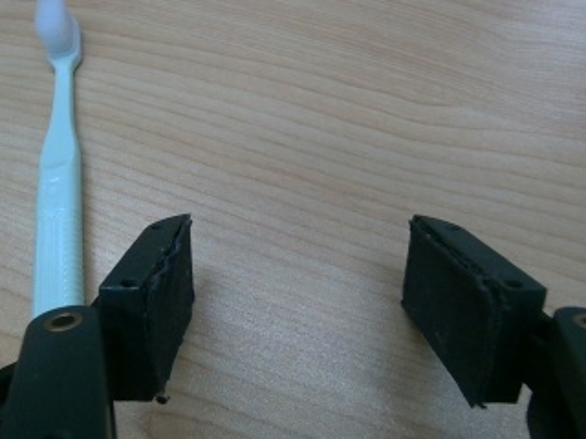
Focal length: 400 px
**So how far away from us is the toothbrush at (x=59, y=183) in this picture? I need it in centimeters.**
About 11.6 cm.

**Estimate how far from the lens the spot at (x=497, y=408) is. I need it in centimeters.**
About 9.6 cm.

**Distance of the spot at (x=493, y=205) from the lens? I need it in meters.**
About 0.126 m.

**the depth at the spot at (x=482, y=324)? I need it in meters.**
About 0.068 m.

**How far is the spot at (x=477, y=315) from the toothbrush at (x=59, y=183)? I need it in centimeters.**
About 11.5 cm.

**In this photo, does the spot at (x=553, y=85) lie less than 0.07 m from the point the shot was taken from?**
No.

